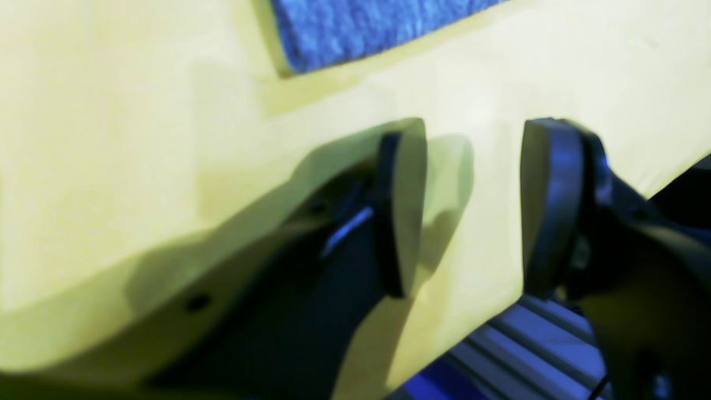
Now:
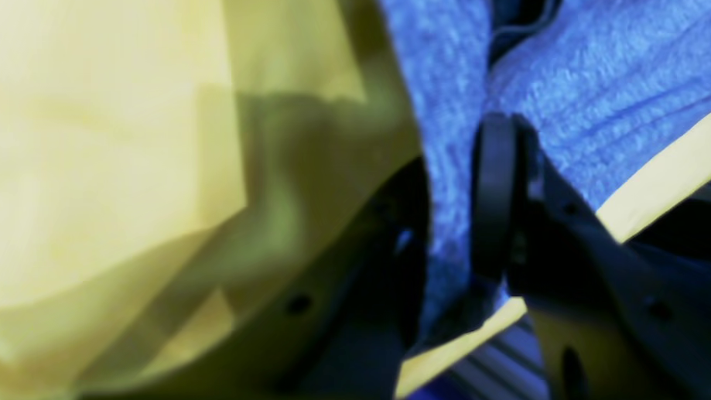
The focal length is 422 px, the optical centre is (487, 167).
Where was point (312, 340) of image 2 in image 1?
on the gripper
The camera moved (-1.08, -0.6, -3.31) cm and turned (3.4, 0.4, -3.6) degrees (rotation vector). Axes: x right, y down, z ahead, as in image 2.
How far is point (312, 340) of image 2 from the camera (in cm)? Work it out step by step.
In image 1: it moves with the camera, so can't triangulate
Estimated depth ~ 5.7 cm
